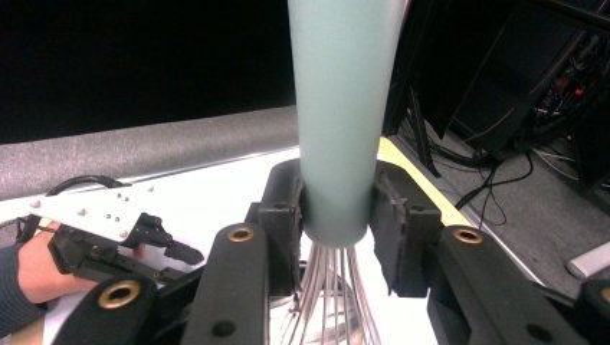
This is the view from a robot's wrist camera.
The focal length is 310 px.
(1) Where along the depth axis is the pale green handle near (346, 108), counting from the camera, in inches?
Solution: 2.8 inches
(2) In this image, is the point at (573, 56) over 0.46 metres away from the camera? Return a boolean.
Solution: true
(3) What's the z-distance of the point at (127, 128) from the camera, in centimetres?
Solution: 138.9 centimetres
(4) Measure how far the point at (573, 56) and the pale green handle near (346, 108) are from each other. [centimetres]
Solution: 151.2 centimetres
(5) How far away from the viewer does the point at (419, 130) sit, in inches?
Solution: 57.4 inches
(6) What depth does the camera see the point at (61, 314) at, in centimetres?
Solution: 32.2 centimetres
